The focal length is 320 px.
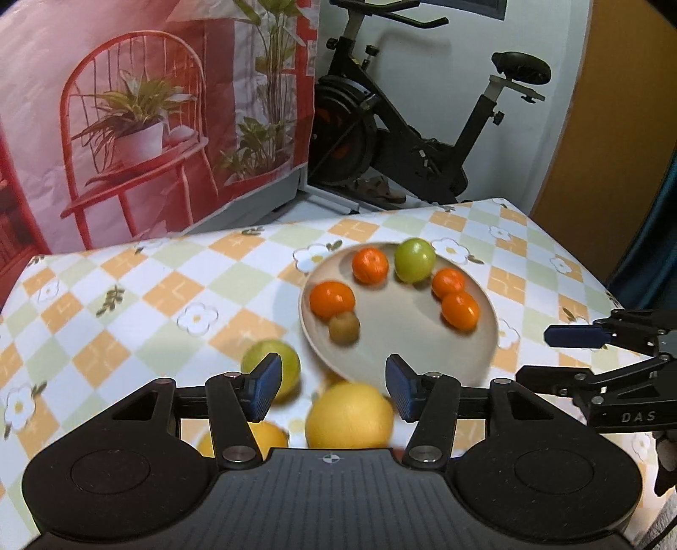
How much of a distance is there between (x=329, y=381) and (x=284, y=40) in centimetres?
105.8

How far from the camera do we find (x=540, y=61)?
0.617 meters

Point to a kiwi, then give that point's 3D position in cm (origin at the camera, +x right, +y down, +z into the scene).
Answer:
(344, 327), at (1.0, 3.6, 28.1)

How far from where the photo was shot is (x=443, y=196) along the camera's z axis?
117.8cm

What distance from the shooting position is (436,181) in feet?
3.771

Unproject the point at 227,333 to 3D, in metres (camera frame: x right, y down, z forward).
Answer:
(-0.102, 0.045, 0.293)

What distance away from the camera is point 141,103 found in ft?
1.820

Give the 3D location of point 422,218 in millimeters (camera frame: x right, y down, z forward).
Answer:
(140, -106, 473)

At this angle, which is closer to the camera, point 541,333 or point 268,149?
point 541,333

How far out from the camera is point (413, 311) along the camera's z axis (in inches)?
12.72

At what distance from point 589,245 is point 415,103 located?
3.196ft

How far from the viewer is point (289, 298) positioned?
1.089 ft

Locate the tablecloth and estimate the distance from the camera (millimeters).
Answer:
[127,296], 314 millimeters

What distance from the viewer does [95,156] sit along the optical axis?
0.519m

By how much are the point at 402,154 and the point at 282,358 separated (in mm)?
1142

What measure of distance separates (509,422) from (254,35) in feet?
3.456

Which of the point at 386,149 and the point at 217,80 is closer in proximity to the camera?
the point at 217,80

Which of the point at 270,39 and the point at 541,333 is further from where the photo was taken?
the point at 270,39

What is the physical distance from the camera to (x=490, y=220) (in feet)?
1.612
